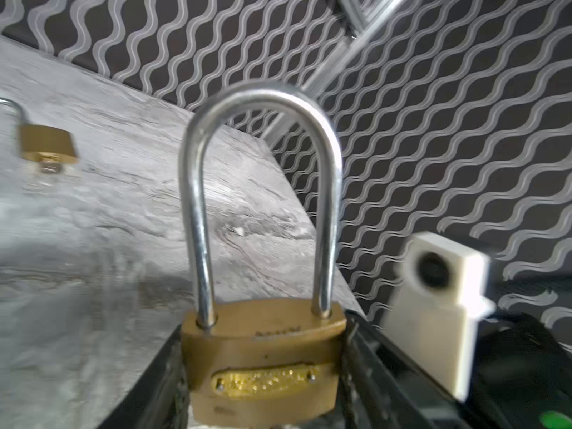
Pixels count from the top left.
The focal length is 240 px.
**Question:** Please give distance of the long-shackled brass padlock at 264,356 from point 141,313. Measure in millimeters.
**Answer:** Straight line: 230 mm.

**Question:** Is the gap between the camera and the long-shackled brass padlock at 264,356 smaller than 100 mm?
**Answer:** yes

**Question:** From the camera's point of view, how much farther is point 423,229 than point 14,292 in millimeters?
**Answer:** 398 mm behind.

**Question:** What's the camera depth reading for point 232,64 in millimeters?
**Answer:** I'd say 552 mm.

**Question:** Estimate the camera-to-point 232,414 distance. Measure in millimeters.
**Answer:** It's about 82 mm away.

